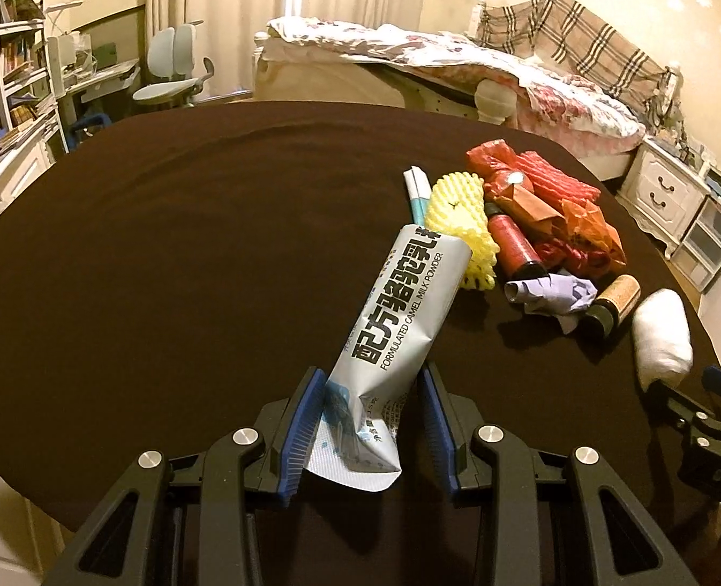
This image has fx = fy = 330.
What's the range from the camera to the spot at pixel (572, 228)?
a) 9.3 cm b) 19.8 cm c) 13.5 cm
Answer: b
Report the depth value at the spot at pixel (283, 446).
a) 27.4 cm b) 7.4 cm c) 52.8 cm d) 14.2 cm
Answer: b
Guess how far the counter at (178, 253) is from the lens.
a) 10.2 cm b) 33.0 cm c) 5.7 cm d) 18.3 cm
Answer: d
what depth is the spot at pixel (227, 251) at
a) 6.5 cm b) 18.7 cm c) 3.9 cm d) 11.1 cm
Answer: b
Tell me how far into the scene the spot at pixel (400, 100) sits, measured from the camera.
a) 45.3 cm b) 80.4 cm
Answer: b
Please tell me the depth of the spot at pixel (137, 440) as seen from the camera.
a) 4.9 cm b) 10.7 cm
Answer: b
